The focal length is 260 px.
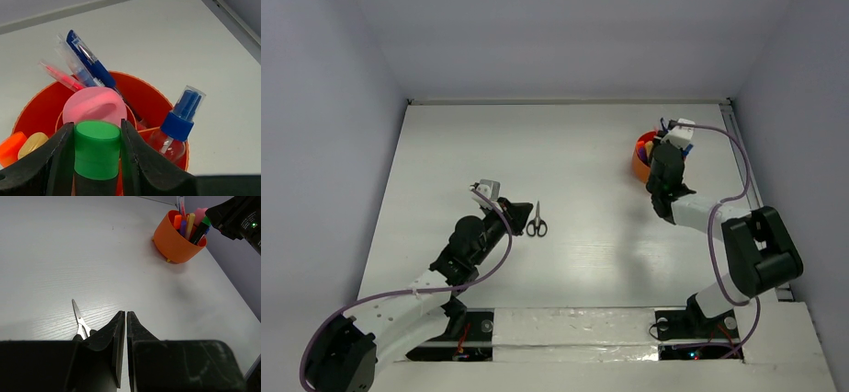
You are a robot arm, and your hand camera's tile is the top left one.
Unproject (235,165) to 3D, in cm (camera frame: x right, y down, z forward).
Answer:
(12.1, 7.8, 31.4)

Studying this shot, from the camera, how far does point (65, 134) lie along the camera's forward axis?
120mm

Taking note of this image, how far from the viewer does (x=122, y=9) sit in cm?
46.4

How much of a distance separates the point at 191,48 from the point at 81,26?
18.1 centimetres

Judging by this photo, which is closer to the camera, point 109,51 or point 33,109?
point 33,109

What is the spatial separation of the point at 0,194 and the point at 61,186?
56mm

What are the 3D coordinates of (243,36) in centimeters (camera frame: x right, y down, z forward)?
(19.0, -10.4, 45.9)

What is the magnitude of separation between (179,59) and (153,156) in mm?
324

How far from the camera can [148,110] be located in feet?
0.89

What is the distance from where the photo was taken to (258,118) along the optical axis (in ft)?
1.15

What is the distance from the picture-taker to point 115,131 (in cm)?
14.2

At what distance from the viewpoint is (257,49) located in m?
0.44

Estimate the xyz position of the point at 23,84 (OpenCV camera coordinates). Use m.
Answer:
(-0.152, -0.019, 0.361)

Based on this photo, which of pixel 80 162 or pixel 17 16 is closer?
pixel 80 162

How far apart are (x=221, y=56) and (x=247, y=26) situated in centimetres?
11.2

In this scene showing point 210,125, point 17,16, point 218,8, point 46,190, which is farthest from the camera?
point 218,8

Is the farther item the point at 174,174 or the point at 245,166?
the point at 245,166

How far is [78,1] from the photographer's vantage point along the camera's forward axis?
1.574ft

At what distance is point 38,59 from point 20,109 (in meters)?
0.09

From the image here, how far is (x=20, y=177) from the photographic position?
7.4 cm

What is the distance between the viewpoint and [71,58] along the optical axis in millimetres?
237

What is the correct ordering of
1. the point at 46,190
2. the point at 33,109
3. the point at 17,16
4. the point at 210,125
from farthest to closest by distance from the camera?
the point at 17,16 → the point at 210,125 → the point at 33,109 → the point at 46,190

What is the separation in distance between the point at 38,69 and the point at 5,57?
5.9cm
